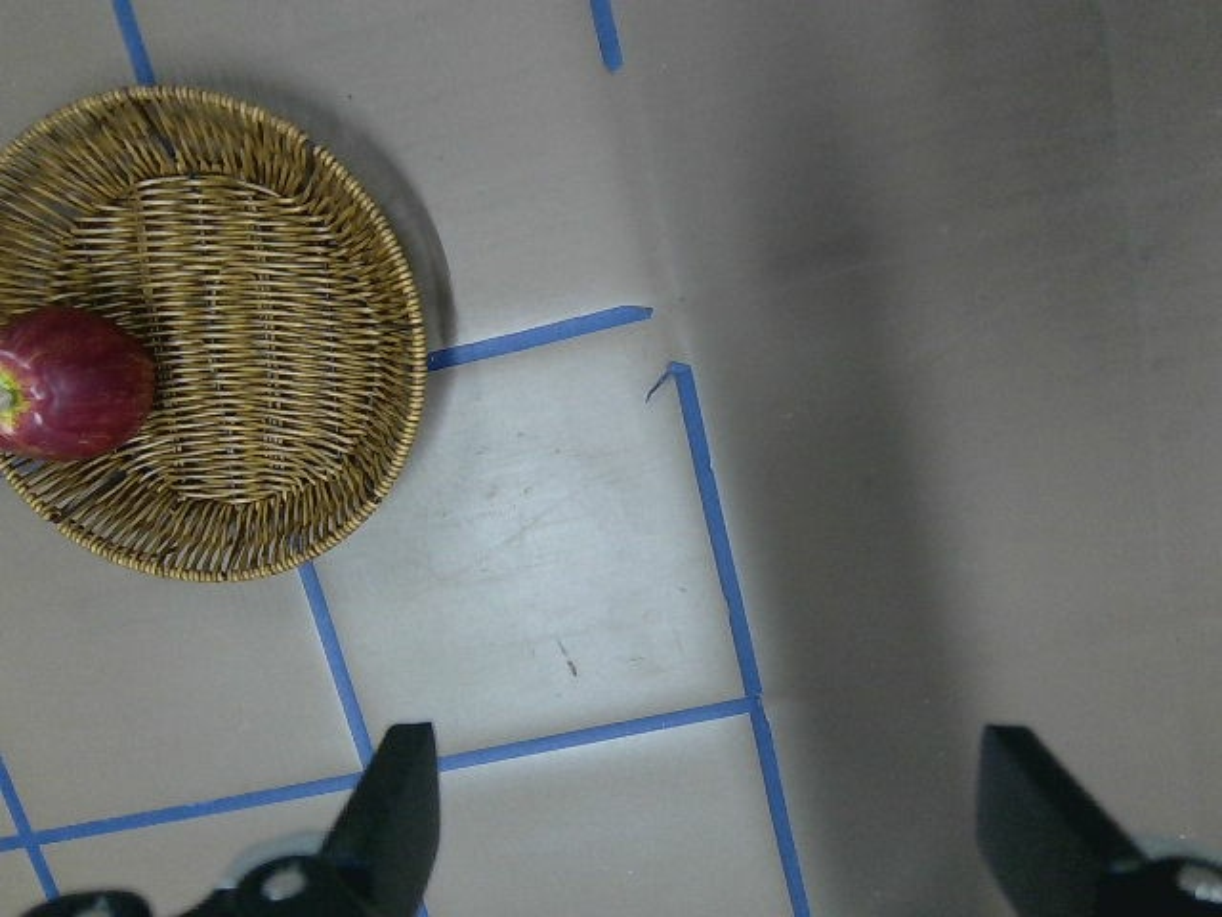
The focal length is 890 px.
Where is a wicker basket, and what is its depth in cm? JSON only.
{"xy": [180, 214], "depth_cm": 46.0}
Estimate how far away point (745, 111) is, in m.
0.442
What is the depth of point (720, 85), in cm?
43.9
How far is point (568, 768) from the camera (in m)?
0.534
